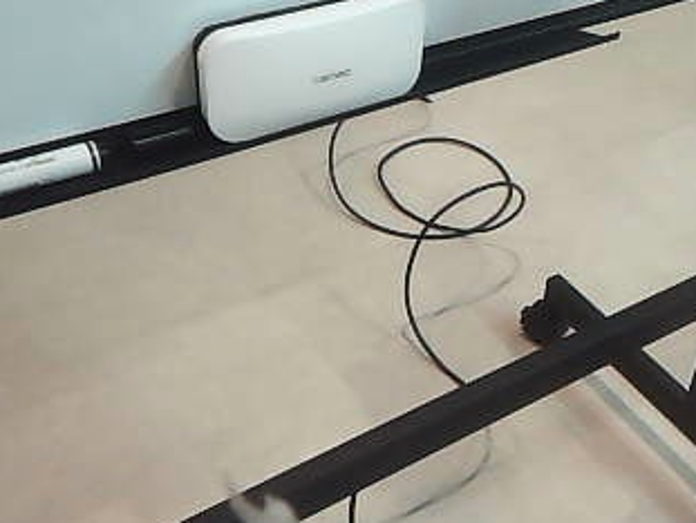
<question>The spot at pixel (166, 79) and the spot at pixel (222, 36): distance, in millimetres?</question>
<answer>Looks like 40 mm.</answer>
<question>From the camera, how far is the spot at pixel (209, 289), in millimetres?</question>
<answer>Somewhere near 1441 mm.</answer>
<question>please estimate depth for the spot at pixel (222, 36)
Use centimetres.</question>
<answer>I'd estimate 49.9 cm.</answer>
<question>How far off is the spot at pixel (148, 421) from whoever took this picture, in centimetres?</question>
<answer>It's roughly 126.7 cm from the lens.</answer>
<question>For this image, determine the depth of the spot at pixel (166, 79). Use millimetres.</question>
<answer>518 mm or so.</answer>
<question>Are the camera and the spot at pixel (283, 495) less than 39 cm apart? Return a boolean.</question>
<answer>False</answer>
